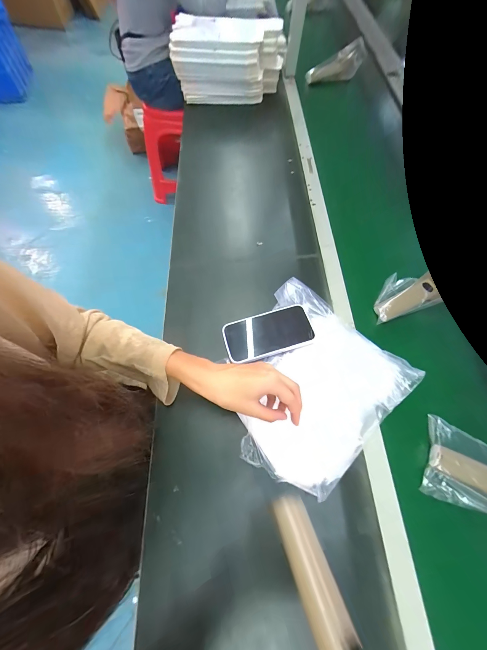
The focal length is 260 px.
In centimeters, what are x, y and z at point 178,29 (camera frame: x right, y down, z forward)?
(-16.6, -74.9, 64.8)

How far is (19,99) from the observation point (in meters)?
1.682

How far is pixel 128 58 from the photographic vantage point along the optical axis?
103.3 cm

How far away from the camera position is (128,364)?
34.4 cm

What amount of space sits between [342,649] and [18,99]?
8.976 feet

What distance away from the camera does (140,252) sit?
5.720 ft

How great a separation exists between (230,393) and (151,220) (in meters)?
1.581

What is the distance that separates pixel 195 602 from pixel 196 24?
46.33 inches

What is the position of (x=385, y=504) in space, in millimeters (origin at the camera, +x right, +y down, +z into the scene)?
(190, 240, 343)

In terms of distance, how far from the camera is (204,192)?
2.278ft

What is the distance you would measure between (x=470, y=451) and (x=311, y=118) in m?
1.038

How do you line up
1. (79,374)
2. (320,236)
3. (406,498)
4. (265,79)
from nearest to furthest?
(79,374) < (320,236) < (265,79) < (406,498)

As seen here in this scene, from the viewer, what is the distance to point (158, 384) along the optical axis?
34.6 cm

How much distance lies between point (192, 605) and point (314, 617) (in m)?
0.283

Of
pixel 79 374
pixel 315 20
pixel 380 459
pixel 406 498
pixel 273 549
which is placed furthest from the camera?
pixel 315 20

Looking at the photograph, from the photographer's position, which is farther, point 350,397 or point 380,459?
point 350,397

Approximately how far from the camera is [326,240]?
1.680ft

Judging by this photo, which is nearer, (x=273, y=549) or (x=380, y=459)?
(x=380, y=459)

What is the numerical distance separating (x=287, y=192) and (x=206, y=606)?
0.762 metres

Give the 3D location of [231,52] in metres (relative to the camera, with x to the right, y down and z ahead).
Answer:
(-0.030, -0.654, 0.613)

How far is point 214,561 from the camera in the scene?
39.5 centimetres

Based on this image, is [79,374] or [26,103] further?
[26,103]

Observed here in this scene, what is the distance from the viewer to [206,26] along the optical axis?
0.648 meters
